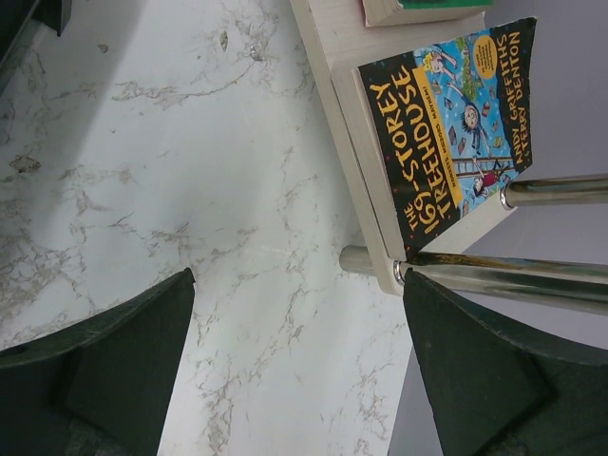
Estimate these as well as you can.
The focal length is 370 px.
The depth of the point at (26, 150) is 8 inches.
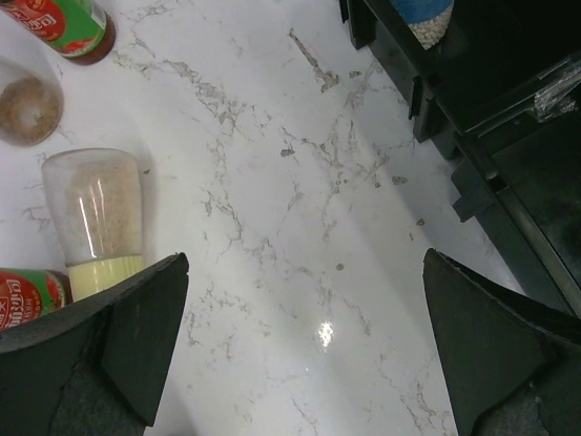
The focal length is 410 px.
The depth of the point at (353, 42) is 12 inches.
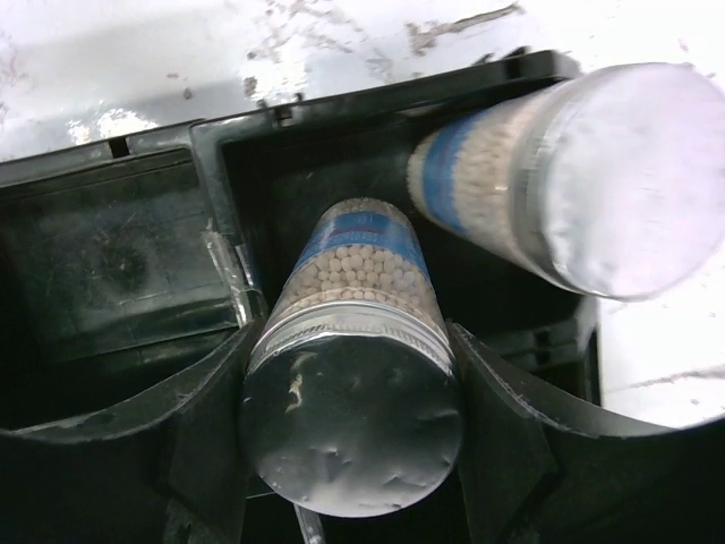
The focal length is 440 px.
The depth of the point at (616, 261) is 4 inches.
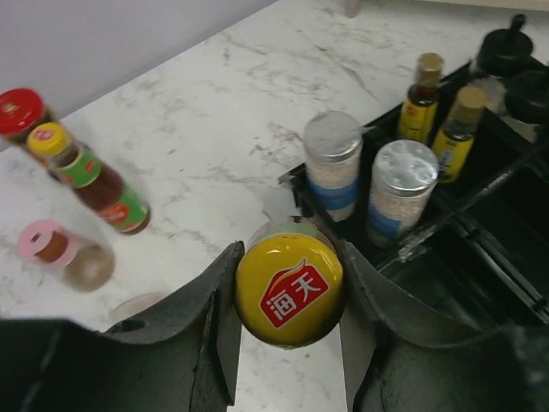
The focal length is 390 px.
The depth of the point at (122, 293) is 20 inches.
